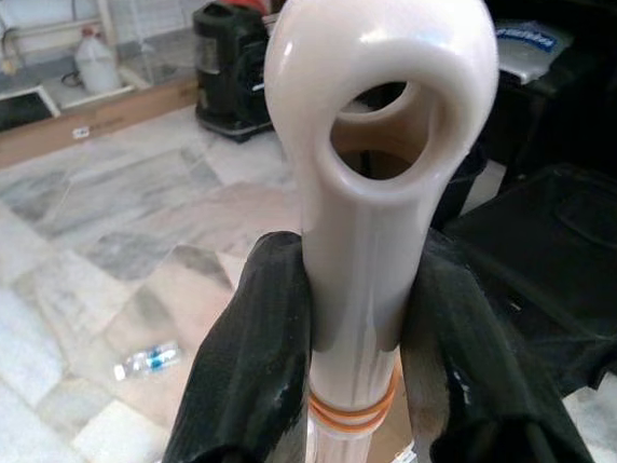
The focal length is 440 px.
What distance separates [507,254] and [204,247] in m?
0.73

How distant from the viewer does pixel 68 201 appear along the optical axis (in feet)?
4.11

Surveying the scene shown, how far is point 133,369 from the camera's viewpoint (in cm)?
90.0

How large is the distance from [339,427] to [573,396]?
1.02 meters

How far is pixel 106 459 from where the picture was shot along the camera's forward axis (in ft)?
2.61

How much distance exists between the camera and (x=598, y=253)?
2.888ft

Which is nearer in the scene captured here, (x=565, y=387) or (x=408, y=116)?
(x=408, y=116)

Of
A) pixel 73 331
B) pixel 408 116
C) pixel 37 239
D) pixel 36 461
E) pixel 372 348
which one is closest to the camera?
pixel 408 116

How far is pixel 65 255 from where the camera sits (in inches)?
43.73

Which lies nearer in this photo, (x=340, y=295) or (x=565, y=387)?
(x=340, y=295)

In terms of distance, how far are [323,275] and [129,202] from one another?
129.0cm

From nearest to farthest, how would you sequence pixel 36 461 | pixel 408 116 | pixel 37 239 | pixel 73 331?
pixel 408 116 < pixel 36 461 < pixel 73 331 < pixel 37 239

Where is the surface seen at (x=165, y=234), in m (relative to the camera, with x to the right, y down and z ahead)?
(-0.380, 0.009, 1.173)

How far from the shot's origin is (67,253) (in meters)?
1.12

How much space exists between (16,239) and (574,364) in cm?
133.4

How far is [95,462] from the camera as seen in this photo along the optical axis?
0.79 meters

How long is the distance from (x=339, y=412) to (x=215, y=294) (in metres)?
0.97

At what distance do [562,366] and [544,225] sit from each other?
11.57 inches

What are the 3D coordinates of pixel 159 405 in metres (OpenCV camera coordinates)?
(-0.290, 0.338, 0.858)

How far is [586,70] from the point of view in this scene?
980mm

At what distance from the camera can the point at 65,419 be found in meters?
0.84

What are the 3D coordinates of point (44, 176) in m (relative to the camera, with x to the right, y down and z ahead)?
(-0.792, -0.166, 1.325)

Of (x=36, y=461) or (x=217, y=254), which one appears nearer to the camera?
(x=36, y=461)
